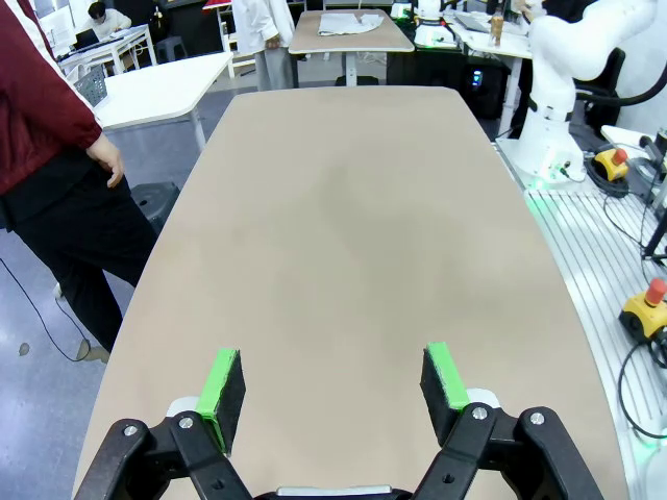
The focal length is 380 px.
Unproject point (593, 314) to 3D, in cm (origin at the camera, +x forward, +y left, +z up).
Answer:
(57.4, -47.9, -10.4)

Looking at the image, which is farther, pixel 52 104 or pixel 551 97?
pixel 551 97

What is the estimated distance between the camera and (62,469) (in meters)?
1.02

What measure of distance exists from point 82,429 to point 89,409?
3.58 inches

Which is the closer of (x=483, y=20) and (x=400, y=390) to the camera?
(x=400, y=390)

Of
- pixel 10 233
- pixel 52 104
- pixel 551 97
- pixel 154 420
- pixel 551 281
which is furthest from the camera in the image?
pixel 10 233

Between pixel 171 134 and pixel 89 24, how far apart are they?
1719 millimetres

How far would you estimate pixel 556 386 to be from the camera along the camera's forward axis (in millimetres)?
356

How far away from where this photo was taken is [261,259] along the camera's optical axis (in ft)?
1.68

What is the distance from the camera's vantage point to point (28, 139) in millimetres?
557

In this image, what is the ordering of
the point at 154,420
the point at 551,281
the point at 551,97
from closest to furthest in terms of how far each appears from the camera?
the point at 154,420 → the point at 551,281 → the point at 551,97

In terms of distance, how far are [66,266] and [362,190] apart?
837 millimetres

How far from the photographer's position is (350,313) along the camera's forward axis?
446 millimetres

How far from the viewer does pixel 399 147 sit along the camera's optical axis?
2.301 feet

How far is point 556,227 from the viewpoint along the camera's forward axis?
730 mm

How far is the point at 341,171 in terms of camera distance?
65.2 centimetres

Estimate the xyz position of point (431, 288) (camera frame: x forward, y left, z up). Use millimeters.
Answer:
(465, -126, -39)

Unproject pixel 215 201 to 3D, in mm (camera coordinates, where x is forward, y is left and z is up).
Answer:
(611, 196, 93)

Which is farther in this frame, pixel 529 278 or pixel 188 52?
pixel 188 52

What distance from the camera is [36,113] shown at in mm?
513

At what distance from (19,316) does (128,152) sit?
157.4cm

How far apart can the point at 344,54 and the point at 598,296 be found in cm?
167.1

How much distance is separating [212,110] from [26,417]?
2692 mm
